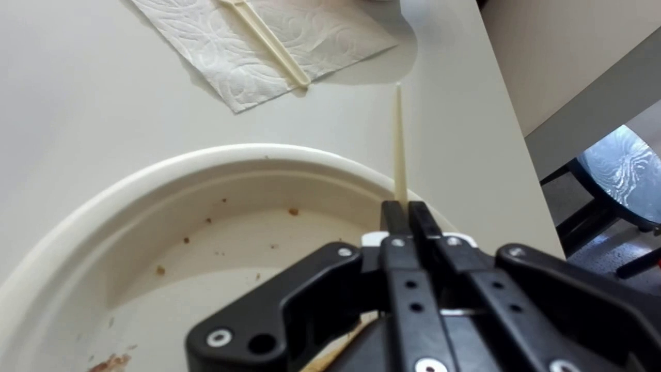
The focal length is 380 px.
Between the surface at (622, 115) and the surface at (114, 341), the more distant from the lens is the surface at (622, 115).
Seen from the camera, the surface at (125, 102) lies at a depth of 19.7 cm.
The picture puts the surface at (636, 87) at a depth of 68.0 cm.
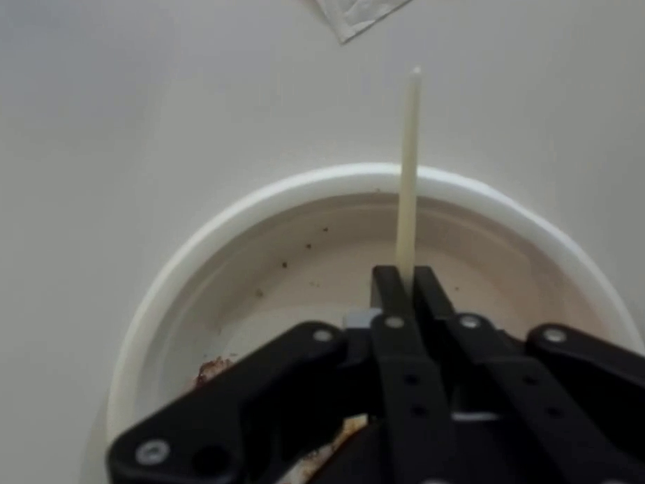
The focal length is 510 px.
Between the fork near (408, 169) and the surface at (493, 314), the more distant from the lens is the surface at (493, 314).
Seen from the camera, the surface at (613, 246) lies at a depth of 22.2 cm.
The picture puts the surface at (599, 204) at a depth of 22.3 cm.
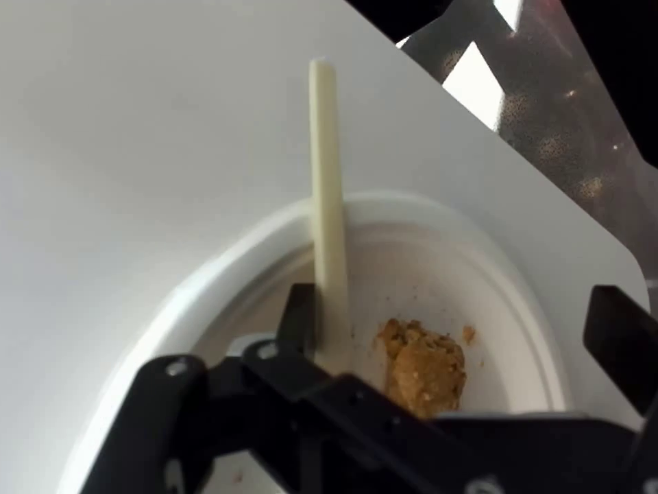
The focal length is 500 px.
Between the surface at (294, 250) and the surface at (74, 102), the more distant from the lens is the surface at (294, 250).
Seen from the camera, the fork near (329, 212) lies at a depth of 16.7 cm.
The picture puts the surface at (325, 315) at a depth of 16.2 cm.
